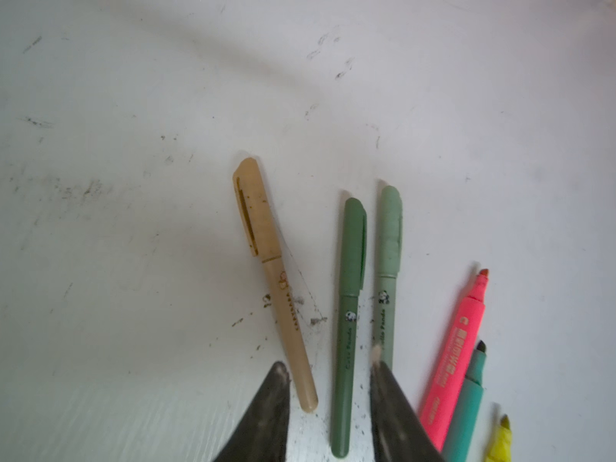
From where the camera stands, is the spot at column 565, row 70 or the spot at column 249, row 443 closer?

The spot at column 249, row 443 is nearer.

Distance from camera: which is greater, the spot at column 603, row 208 or the spot at column 353, row 407?

The spot at column 603, row 208 is further.

how far apart the spot at column 249, row 443 and the spot at column 353, row 407

About 11.0 cm.

From the camera, how far is the spot at column 425, row 360?

It's roughly 16.4 cm from the lens.

Which is the closer of the two, the spot at column 514, row 98 or the spot at column 205, row 416?

It's the spot at column 205, row 416.

